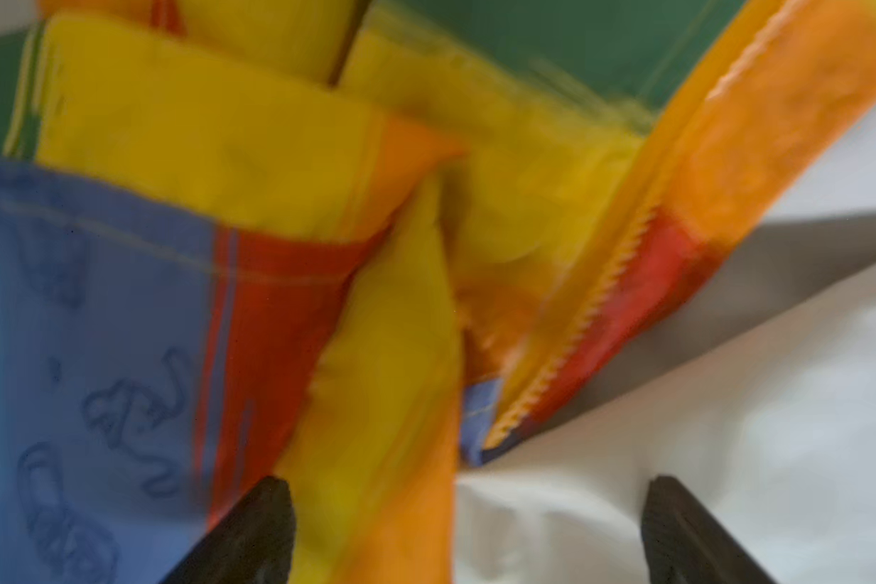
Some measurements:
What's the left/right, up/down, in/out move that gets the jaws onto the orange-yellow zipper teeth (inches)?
right 1.0, up 0.9, forward 1.3
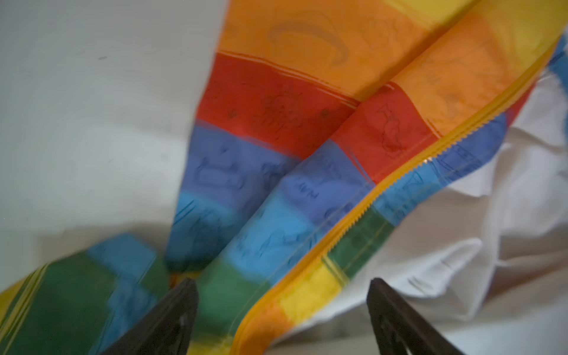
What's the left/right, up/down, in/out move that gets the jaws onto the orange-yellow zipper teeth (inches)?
right 6.0, up 3.1, forward 2.9
